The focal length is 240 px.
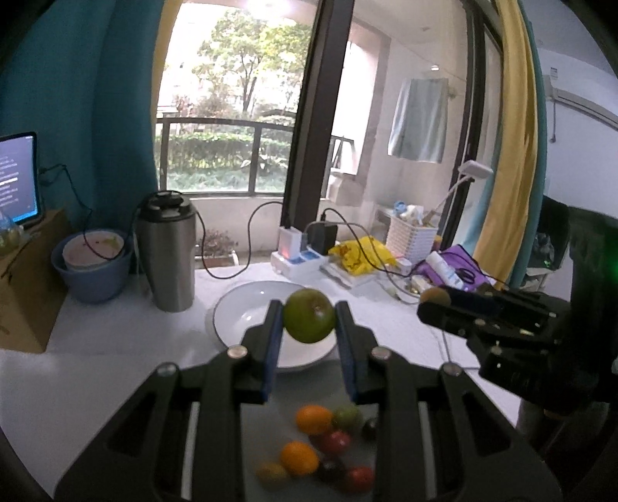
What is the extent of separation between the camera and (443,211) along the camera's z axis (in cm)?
100.9

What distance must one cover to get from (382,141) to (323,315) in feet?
2.495

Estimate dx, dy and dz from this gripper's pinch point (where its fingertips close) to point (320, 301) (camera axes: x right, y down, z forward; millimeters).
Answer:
(7, -9, -17)

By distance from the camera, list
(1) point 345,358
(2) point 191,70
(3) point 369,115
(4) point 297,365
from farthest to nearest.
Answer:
(3) point 369,115
(2) point 191,70
(4) point 297,365
(1) point 345,358

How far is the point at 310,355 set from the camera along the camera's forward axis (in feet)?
0.926

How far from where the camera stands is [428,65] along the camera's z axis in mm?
605

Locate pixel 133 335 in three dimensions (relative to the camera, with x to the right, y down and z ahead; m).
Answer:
(-0.238, 0.119, 0.244)

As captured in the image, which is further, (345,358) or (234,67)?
(234,67)

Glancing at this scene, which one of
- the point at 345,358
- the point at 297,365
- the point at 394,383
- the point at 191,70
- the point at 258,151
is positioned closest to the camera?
the point at 394,383

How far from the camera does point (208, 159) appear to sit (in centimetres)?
50.3

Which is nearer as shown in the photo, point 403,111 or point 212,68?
point 212,68

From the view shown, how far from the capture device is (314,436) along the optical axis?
0.596 ft

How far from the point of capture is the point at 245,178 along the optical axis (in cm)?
57.0

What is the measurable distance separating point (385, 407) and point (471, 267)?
2.023 ft

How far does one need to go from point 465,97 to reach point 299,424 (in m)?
1.311

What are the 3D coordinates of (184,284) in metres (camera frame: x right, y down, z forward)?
(-0.176, 0.052, 0.307)

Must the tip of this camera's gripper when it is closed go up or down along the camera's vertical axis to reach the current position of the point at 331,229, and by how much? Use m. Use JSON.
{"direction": "up", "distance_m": 0.076}

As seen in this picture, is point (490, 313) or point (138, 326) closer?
point (490, 313)

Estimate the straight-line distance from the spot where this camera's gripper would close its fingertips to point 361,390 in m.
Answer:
0.069

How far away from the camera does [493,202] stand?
79.0 cm

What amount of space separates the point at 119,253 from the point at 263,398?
0.347 meters

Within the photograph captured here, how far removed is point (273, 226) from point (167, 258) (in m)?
0.404

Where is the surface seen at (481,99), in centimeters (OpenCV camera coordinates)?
(84.0, -71.6, 72.2)

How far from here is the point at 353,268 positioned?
1.516ft

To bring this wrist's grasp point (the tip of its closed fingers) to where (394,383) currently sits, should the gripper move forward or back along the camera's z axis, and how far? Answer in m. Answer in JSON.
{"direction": "back", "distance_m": 0.069}

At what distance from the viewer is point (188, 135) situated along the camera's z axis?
17.72 inches

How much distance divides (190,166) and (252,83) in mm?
245
